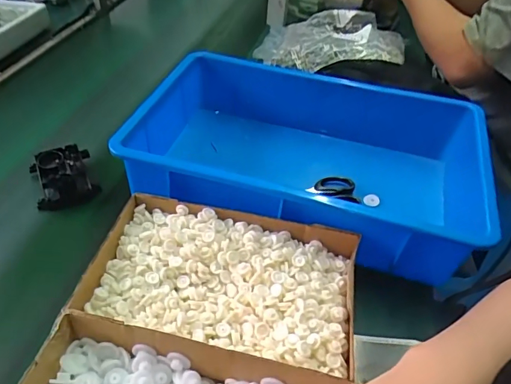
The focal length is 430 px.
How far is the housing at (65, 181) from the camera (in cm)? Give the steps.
Opposite edges: (37, 207), (101, 189)
Real size ≈ 9.1 cm
Apparent size = √((101 - 37)² + (207 - 189)²) = 66 px
Distance = focal length × real size / apparent size = 430 × 9.1 / 66 = 59.3 cm
